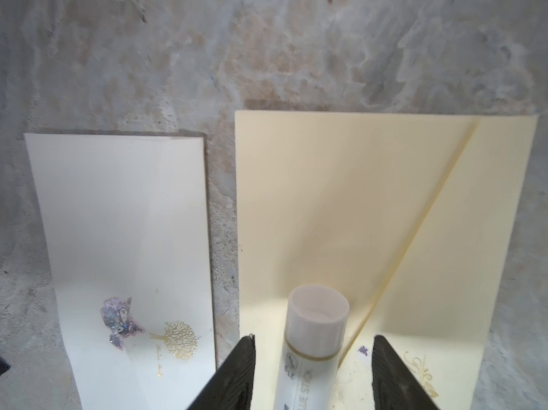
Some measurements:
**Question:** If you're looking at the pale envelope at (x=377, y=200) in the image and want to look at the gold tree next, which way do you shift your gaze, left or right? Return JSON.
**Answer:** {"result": "left"}

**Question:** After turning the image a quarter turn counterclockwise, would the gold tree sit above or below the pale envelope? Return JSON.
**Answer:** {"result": "below"}

